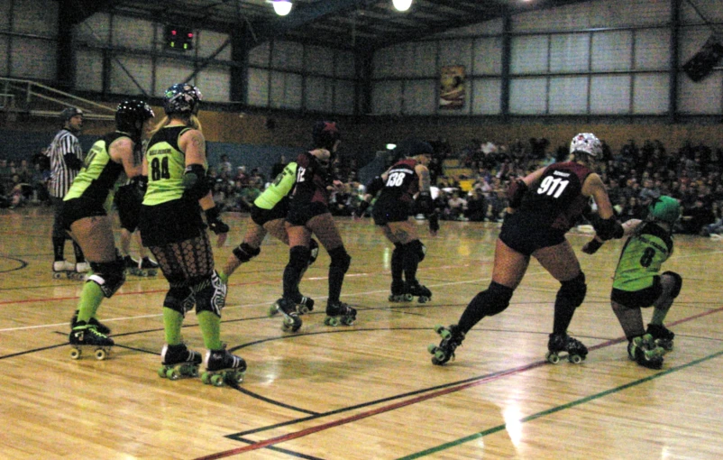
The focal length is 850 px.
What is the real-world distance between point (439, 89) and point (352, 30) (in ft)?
14.2

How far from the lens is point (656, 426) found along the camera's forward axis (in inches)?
167

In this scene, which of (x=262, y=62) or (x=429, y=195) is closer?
(x=429, y=195)

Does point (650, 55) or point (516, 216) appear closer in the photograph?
point (516, 216)

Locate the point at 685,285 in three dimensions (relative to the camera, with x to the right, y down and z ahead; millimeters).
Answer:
(4154, 711, 10938)

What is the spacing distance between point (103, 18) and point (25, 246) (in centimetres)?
1790

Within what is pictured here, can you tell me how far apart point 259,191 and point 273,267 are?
1669cm

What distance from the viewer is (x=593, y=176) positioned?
552cm

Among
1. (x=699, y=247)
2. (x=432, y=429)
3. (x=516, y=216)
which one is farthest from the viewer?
(x=699, y=247)

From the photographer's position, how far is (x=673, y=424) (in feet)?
14.1

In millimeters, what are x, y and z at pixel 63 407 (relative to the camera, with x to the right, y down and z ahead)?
(-1519, 903, 4352)

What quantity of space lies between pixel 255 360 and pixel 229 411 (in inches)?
52.7

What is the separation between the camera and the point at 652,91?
30406 mm

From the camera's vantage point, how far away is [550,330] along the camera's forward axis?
716cm

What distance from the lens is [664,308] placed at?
624 cm

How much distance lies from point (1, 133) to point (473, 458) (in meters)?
26.4

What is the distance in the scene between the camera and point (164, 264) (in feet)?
16.5

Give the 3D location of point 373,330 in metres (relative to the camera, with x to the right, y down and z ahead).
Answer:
(0.10, 0.83, 7.03)

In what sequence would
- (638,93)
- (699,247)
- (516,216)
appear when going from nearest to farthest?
(516,216)
(699,247)
(638,93)

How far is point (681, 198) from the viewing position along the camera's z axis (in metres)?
23.3

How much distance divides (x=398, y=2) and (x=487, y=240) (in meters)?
6.34

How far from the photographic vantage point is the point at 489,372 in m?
5.45
